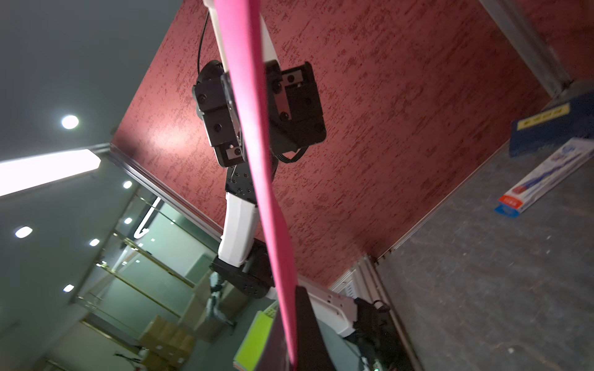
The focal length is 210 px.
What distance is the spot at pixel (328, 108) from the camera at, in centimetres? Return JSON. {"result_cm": 64.1}
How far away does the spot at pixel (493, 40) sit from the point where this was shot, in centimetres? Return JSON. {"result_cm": 57.5}
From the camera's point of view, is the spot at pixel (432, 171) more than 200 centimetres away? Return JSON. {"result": false}
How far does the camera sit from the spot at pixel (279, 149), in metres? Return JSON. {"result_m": 0.163}
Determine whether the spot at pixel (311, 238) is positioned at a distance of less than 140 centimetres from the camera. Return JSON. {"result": true}
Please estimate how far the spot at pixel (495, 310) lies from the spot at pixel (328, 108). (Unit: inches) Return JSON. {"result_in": 22.6}
